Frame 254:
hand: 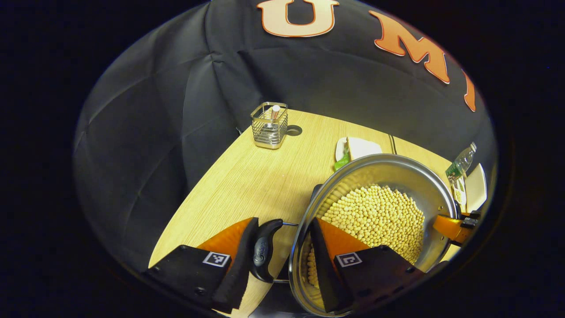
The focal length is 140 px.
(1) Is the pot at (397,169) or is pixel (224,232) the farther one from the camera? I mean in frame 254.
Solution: The pot at (397,169).
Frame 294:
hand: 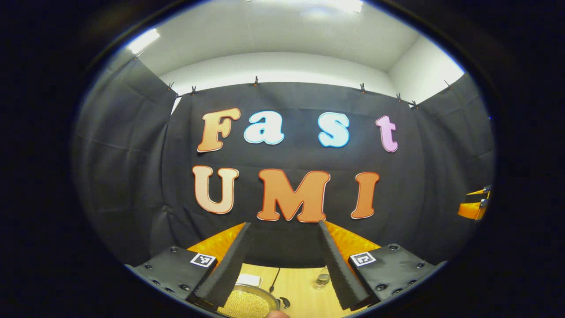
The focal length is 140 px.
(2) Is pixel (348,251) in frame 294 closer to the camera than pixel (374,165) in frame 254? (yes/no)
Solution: Yes.
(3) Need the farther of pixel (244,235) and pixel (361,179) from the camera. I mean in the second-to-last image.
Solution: Pixel (361,179).
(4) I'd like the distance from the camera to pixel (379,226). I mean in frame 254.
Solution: 149 millimeters.
